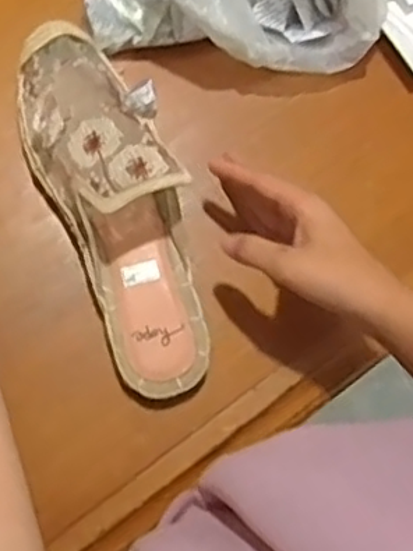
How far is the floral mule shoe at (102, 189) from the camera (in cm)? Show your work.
Edges: (45, 23), (200, 386)
Physical size across the line of sight ~ 26.6 cm
Apparent size = sqrt((200 - 45)**2 + (386 - 23)**2) = 395 px
Focal length ~ 790 px
Depth = focal length * physical size / apparent size = 790 * 26.6 / 395 = 53.2 cm
